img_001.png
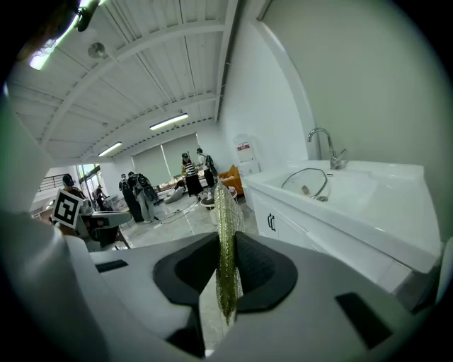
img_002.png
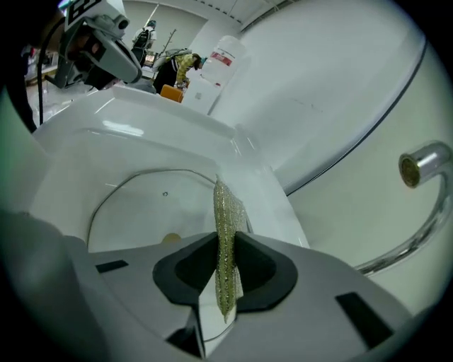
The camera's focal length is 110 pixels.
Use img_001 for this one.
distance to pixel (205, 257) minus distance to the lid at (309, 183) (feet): -1.9
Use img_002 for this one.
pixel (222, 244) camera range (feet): 0.3
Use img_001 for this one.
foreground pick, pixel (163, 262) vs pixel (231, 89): pixel (163, 262)
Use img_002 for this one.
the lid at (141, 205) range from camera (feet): 0.6
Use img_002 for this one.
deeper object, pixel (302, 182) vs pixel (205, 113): pixel (205, 113)
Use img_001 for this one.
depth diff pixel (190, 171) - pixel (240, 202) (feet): 1.6
